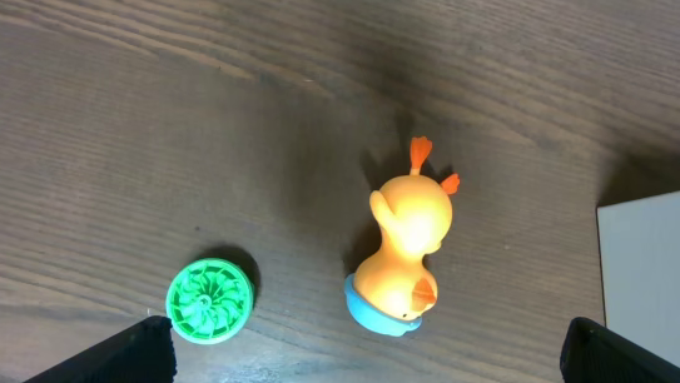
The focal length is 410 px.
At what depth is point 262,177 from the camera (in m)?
0.294

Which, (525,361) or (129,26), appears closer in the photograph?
(525,361)

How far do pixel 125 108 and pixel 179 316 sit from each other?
15.3 centimetres

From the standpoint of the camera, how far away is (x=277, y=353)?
0.273 meters

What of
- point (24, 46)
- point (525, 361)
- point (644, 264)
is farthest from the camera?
point (24, 46)

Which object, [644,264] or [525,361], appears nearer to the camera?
[644,264]

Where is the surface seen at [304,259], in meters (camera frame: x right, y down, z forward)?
(-0.024, 0.048, 0.285)

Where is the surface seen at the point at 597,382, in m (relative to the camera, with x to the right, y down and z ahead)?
(0.052, 0.038, 0.078)

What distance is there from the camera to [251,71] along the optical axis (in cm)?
30.8

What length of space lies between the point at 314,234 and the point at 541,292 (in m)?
0.172

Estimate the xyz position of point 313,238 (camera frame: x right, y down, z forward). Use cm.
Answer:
(-1.8, 3.3, 28.8)

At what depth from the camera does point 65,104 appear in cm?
29.7

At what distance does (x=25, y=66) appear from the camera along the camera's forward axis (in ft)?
0.985

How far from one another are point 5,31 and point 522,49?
0.389 m

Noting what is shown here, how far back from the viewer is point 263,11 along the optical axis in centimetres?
31.8

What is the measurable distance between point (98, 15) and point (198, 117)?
10.9 centimetres

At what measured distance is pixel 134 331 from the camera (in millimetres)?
85

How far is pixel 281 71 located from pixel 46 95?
0.540ft

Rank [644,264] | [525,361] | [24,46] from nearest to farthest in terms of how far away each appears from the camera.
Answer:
[644,264]
[525,361]
[24,46]

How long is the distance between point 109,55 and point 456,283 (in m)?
0.301

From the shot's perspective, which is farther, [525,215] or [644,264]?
[525,215]

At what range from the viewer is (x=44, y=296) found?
0.893 feet

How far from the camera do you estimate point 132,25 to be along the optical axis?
310mm
